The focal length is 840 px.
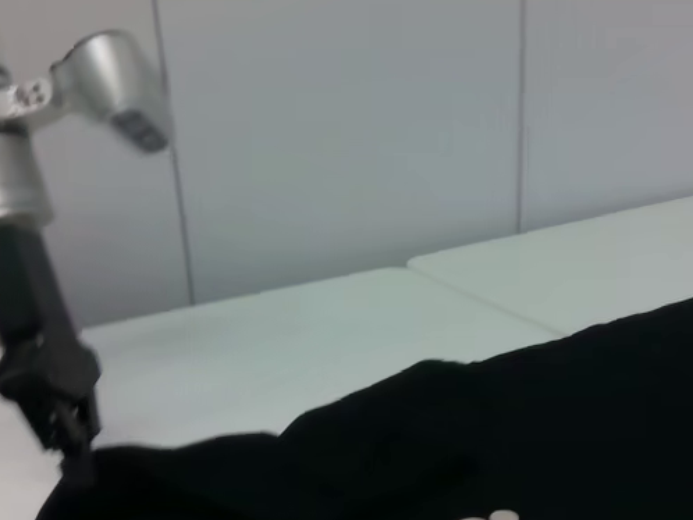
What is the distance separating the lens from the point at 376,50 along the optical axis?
2.969 ft

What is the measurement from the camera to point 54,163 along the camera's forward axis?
0.81 metres

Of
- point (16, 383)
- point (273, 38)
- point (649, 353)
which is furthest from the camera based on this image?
point (273, 38)

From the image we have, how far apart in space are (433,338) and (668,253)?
326 mm

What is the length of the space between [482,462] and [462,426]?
47 mm

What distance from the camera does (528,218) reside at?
1.04 metres

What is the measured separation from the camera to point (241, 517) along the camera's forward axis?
442mm

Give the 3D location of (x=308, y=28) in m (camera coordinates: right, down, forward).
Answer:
(-0.039, -0.236, 0.869)

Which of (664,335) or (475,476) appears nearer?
(475,476)

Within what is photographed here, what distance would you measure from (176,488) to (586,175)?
753 millimetres

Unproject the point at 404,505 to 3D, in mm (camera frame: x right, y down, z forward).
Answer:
(31, 131, 446)

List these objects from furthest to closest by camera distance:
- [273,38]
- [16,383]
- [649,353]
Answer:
[273,38] → [649,353] → [16,383]

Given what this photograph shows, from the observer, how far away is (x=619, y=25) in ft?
3.33

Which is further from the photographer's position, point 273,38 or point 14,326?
point 273,38

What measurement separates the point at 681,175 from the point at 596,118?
0.17 metres

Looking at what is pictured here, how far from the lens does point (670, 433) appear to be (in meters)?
0.50

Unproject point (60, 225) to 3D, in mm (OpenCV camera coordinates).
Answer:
(-279, -33, 832)

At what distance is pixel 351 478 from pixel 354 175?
0.51 meters

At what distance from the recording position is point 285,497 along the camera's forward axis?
0.46 metres

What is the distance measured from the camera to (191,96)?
0.84 meters

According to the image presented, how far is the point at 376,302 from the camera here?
805mm

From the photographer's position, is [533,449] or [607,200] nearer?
[533,449]

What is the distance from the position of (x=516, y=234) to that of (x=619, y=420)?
538 millimetres
